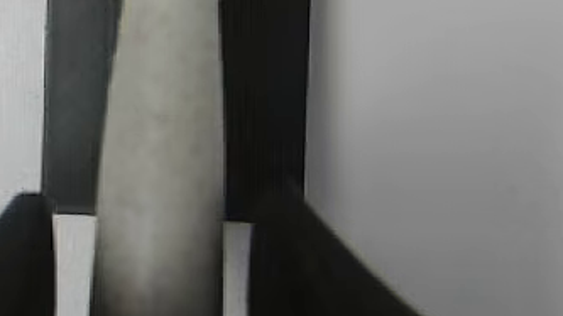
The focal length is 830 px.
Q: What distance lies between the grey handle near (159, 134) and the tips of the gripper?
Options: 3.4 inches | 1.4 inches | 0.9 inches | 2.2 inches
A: 0.9 inches
